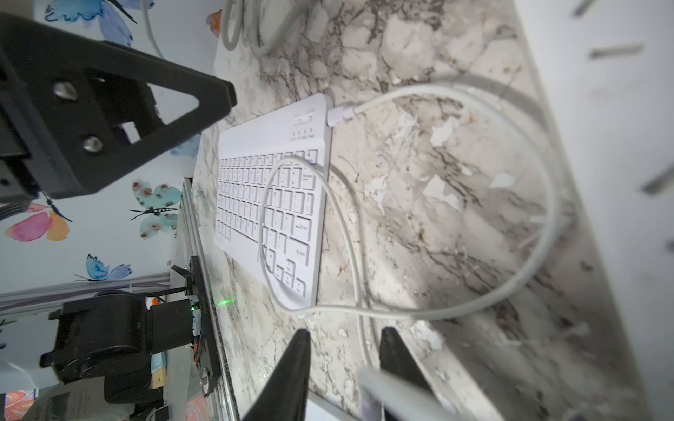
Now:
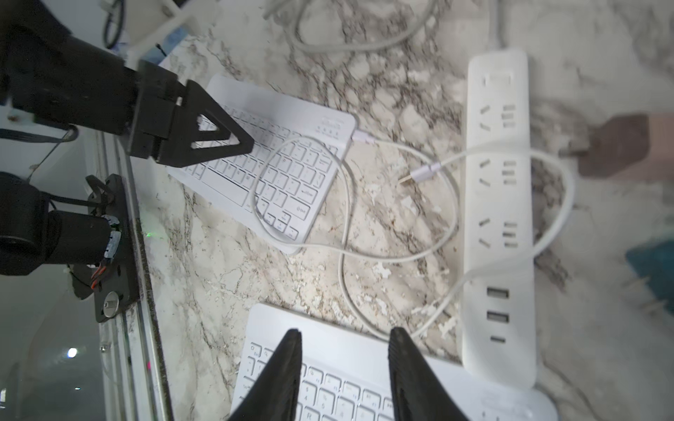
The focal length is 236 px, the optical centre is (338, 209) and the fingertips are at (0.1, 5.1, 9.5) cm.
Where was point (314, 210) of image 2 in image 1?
[314, 247]
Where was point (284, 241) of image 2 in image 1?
[293, 302]
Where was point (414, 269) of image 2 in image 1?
[492, 329]
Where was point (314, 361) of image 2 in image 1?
out of view
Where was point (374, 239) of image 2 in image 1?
[399, 275]
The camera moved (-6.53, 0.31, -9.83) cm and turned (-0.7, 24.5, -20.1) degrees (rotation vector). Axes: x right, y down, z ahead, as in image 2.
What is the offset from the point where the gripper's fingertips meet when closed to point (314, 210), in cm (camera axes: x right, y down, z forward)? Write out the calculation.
Match in image 1: (314, 247)
Lens distortion: small
Without the rotation = (314, 247) rotated by (0.7, -24.5, 20.1) degrees = (188, 218)
Disparity in x = 188 − 314 = -126 px
Pixels from centre = 188 − 338 = -150 px
Depth = (focal length × move right − pixels from centre × move ahead) ÷ disparity = (236 × (-6.53) − (-150) × (-9.83)) ÷ (-126) = (-1541.08 − 1474.5) ÷ (-126) = -3015.58 ÷ (-126) = 23.9 cm
Right of the camera = (x − centre x) × depth ÷ focal length = (314 − 338) × 23.9 ÷ 236 = -2.4 cm
Down from the camera = (y − centre y) × depth ÷ focal length = (210 − 209) × 23.9 ÷ 236 = 0.1 cm
From the fingertips = (right, down, depth) − fingertips = (-2.4, 0.1, 23.9) − (0.1, 5.1, 9.5) = (-2.5, -5.0, 14.4) cm
Between the fingers? no
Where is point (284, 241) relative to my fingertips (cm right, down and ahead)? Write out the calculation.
Match in image 1: (293, 302)
Lens distortion: small
Without the rotation = (293, 302) rotated by (0.7, -24.5, 20.1) degrees = (134, 274)
Disparity in x = 134 − 284 = -150 px
Pixels from centre = 134 − 338 = -204 px
Depth = (focal length × move right − pixels from centre × move ahead) ÷ disparity = (236 × (-6.53) − (-204) × (-9.83)) ÷ (-150) = (-1541.08 − 2005.32) ÷ (-150) = -3546.4 ÷ (-150) = 23.6 cm
Right of the camera ≈ -5.4 cm
Down from the camera ≈ 3.0 cm
From the fingertips = (right, down, depth) − fingertips = (-5.4, 3.0, 23.6) − (0.1, 5.1, 9.5) = (-5.5, -2.1, 14.1) cm
Between the fingers? no
